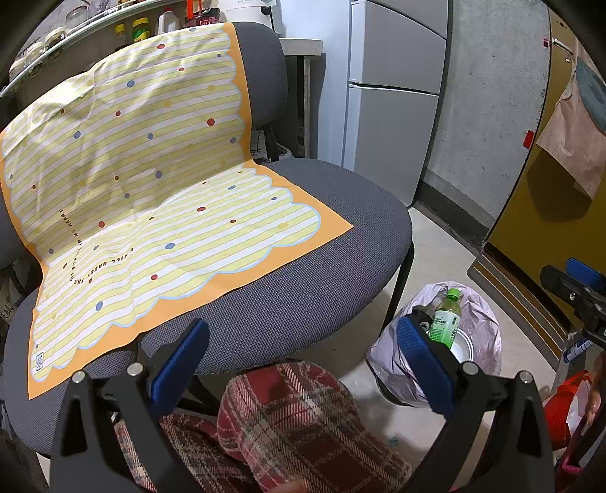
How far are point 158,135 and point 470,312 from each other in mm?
773

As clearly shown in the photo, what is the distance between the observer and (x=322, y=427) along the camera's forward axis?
0.187m

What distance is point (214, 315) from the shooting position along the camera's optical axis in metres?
0.222

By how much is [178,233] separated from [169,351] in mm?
287

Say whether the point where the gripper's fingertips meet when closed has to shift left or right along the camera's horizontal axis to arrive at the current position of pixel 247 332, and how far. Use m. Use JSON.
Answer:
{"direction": "left", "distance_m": 0.053}

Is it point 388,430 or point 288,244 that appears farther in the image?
point 388,430

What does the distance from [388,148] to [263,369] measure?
757 mm

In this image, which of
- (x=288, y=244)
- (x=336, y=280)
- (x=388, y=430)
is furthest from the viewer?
(x=388, y=430)

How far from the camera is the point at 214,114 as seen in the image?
14.76 inches

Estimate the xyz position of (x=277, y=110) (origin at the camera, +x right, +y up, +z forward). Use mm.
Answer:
(-55, 319, 443)

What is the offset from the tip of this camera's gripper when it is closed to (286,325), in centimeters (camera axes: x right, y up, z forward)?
(-1.6, -3.5, 9.3)

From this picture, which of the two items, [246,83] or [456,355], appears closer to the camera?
[246,83]

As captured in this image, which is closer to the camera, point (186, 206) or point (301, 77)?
point (186, 206)

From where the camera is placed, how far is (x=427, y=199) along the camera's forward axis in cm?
107.8

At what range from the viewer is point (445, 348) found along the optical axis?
75 mm

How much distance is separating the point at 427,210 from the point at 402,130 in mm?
545

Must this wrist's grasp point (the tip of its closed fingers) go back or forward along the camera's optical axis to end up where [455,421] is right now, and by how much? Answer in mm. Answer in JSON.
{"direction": "back", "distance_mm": 88}

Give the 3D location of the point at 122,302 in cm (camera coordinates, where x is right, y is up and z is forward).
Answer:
(-22.2, -5.8, 22.2)

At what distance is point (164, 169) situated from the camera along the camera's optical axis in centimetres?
38.1

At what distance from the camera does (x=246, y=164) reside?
0.488 metres

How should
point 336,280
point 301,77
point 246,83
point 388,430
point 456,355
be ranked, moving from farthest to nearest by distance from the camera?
point 301,77 > point 388,430 > point 456,355 > point 246,83 > point 336,280

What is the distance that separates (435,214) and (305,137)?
2.647ft

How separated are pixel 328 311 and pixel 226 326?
0.346 ft

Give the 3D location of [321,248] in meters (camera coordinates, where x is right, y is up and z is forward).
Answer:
(0.024, 0.008, 0.287)

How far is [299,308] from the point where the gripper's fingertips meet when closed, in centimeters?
10.6

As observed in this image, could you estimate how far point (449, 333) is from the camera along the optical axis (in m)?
0.384

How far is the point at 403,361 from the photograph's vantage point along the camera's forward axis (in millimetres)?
367
